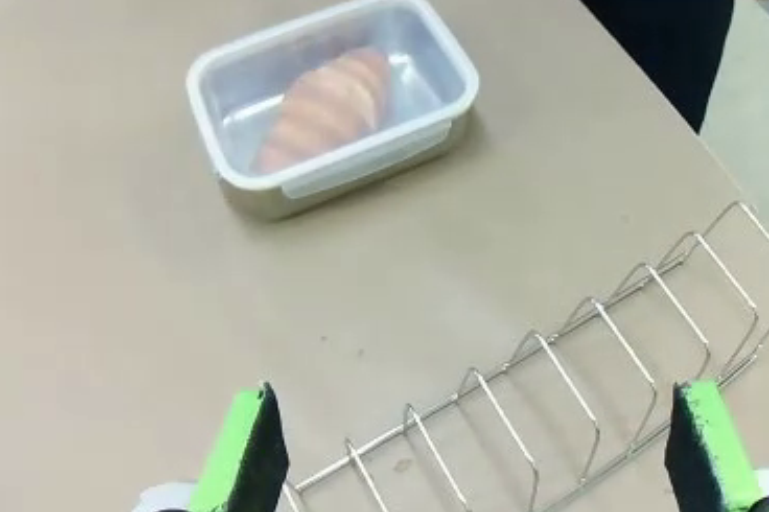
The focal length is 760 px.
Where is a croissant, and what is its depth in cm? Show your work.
Position in the image: (333, 105)
Endpoints: (267, 136), (390, 78)
Span in pixels = sqrt((390 - 267)**2 + (136 - 78)**2) = 136 px
Physical span ~ 10.2 cm
Depth = focal length * physical span / span in pixels = 760 * 10.2 / 136 = 57.0 cm
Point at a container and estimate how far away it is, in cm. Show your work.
Position in the image: (241, 80)
Endpoints: (206, 150), (461, 49)
Span in pixels = sqrt((461 - 206)**2 + (150 - 49)**2) = 274 px
Physical span ~ 19.4 cm
Depth = focal length * physical span / span in pixels = 760 * 19.4 / 274 = 53.8 cm
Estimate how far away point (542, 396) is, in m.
0.451
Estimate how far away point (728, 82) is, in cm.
173.7
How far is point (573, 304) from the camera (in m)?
0.487
